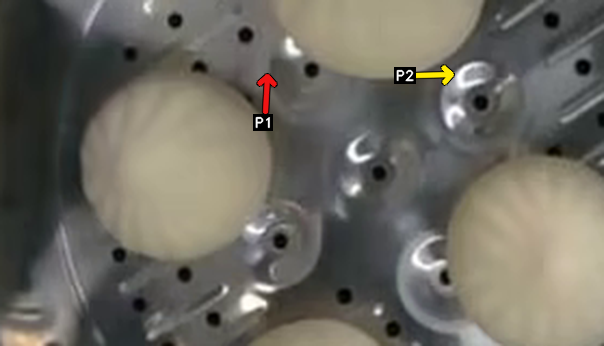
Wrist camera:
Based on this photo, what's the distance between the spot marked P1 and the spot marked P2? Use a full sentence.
The real-world distance between the spot marked P1 and the spot marked P2 is approximately 7.6 cm.
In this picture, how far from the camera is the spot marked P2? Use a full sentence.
Relative to the camera, the spot marked P2 sits at a depth of 28.4 cm.
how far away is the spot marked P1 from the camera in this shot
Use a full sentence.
The estimated depth of the spot marked P1 from the camera is 30.0 cm.
